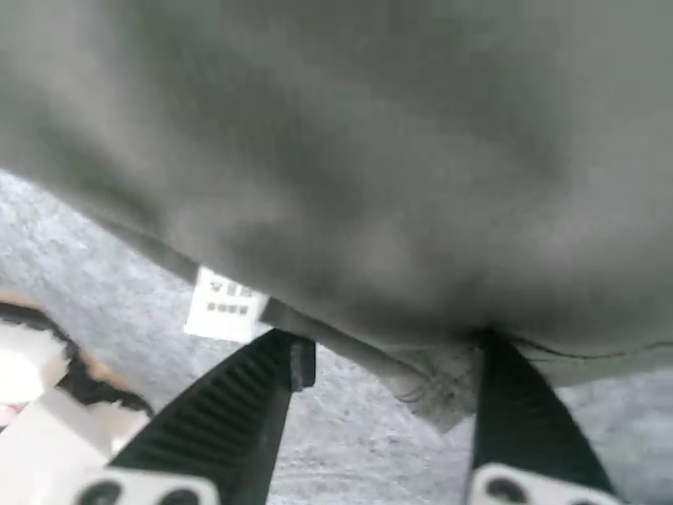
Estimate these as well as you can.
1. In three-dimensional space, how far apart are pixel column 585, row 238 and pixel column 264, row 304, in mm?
81 mm
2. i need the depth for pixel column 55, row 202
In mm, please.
142 mm
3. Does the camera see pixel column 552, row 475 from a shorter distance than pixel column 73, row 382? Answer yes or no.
yes
